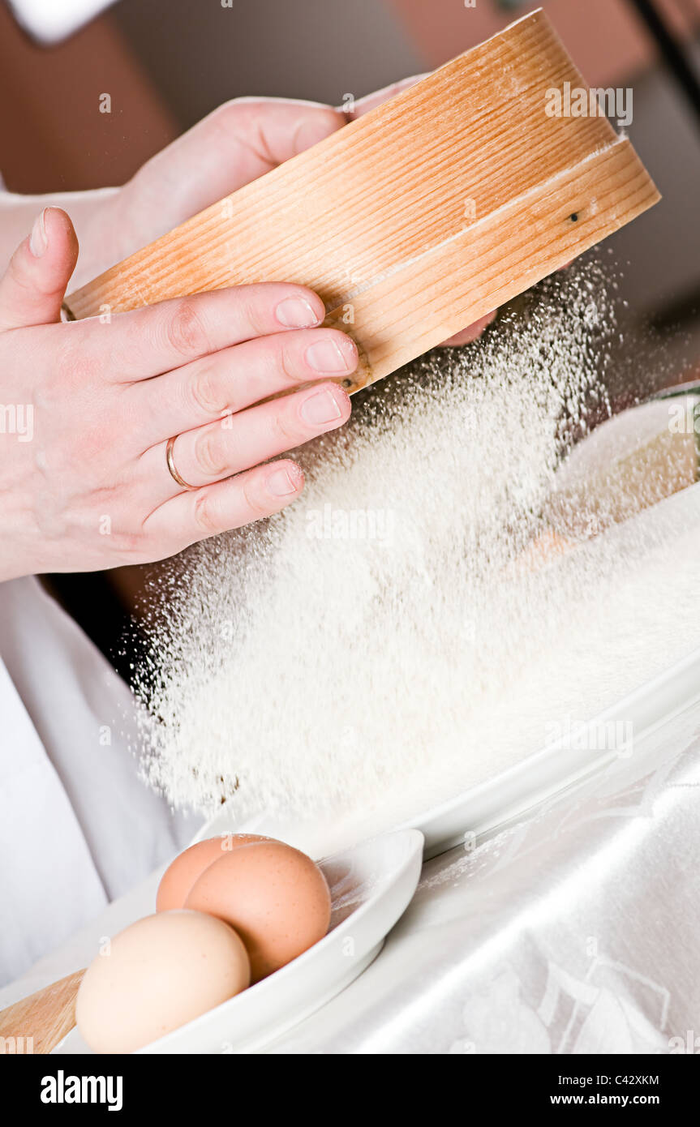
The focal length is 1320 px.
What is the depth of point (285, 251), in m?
0.408
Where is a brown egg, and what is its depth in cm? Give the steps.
Position in the image: (159, 979)
Opposite edges: (78, 1026), (236, 935)
Size in pixels = √((236 − 78)² + (1026 − 935)²) = 182 px
Physical size ≈ 5.0 cm
Distance = focal length × physical size ÷ size in pixels = 1320 × 5.0 ÷ 182 = 36.3 cm
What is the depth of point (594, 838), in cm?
34.8
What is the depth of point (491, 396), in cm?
51.9
